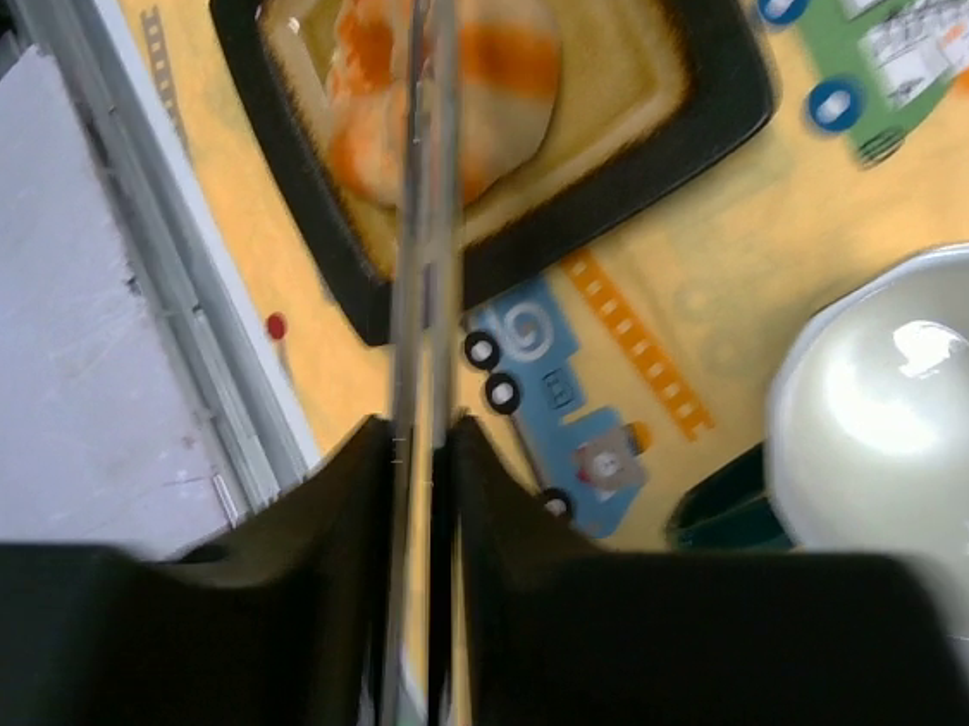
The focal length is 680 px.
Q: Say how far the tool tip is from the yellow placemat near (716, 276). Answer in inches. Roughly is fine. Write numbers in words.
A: six inches
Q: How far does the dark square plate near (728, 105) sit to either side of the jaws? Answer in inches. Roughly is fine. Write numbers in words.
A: right by four inches
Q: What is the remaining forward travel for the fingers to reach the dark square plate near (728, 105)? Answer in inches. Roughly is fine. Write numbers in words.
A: five inches
